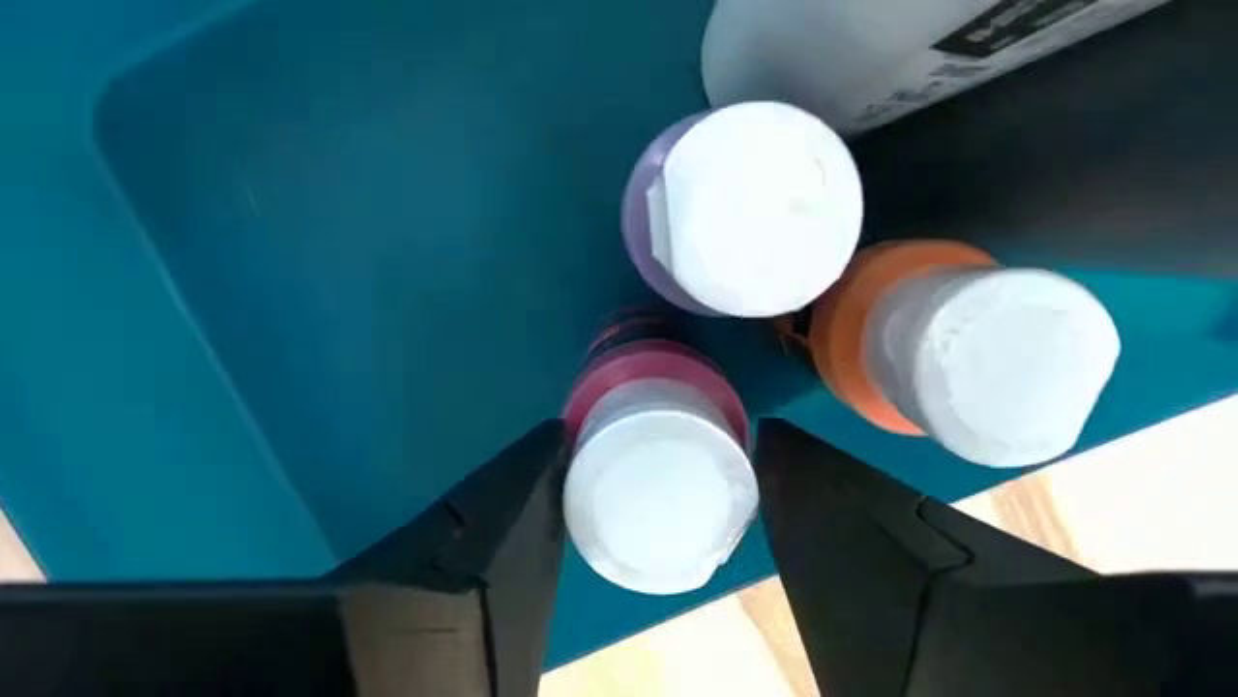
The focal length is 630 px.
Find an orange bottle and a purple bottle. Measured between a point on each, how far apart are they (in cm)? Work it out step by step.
Orange bottle: at (997, 368), depth ~ 7.8 cm
Purple bottle: at (745, 202), depth ~ 7.8 cm
Difference across the image ~ 3.8 cm
Depth difference = 7.8 - 7.8 = 0.0 cm
Straight-line distance = sqrt(difference across the image**2 + depth difference**2) = sqrt(3.8**2 + 0.0**2) = 3.8 cm
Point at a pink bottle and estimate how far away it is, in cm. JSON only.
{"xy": [648, 378], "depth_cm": 10.2}
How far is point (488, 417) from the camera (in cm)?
18.7
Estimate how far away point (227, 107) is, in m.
0.173
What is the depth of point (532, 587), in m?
0.079
